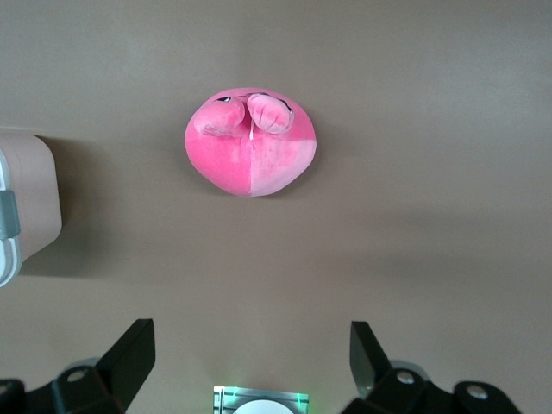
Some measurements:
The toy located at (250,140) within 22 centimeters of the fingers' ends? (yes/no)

no

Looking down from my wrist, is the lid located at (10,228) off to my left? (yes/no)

yes

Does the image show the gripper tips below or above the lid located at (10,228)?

below

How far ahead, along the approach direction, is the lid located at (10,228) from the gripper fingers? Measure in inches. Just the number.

10.9

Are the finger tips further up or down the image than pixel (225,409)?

up

